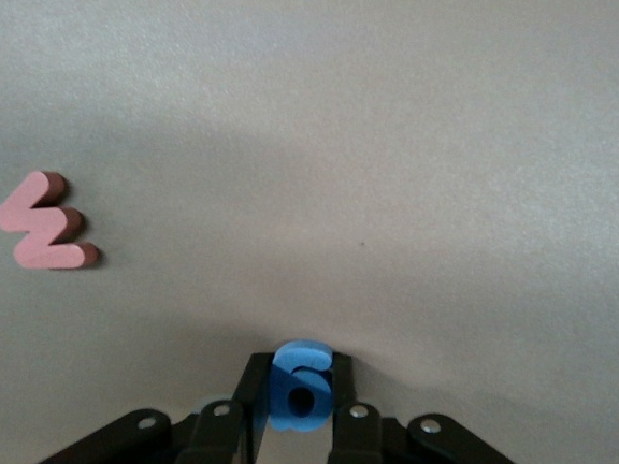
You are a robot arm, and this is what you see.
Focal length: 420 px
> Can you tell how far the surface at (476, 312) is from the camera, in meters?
0.149 m.
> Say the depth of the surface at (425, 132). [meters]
0.142 m.
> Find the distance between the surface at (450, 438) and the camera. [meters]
0.103 m.
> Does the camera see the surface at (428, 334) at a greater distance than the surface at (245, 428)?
Yes.
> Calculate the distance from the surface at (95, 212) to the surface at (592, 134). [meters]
0.177 m.
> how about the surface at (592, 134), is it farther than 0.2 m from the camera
No.
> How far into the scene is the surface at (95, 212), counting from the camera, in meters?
0.153 m.
